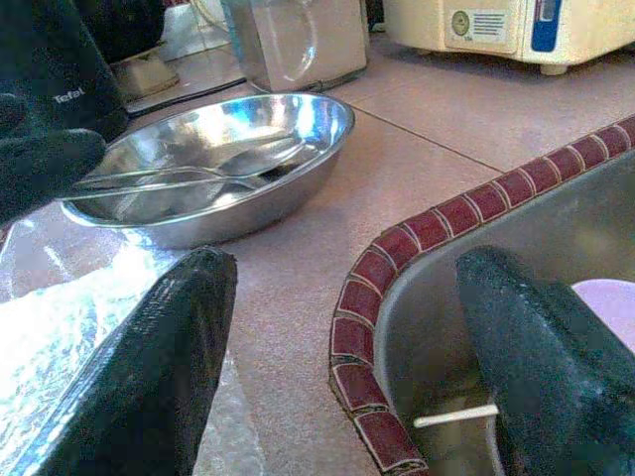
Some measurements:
Now find how far the spot at pixel (184, 171) is from the spot at pixel (483, 313). (in inches) Format: JSON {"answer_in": 9.1}
Pick the farther one: the spot at pixel (490, 59) or the spot at pixel (474, 204). Format: JSON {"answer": "spot at pixel (490, 59)"}
Need the farther of the spot at pixel (41, 175) and the spot at pixel (483, 313) from the camera. Format: JSON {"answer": "spot at pixel (41, 175)"}
I need to know which of the spot at pixel (245, 233) and the spot at pixel (589, 90) is farther from the camera. Format: JSON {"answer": "spot at pixel (589, 90)"}
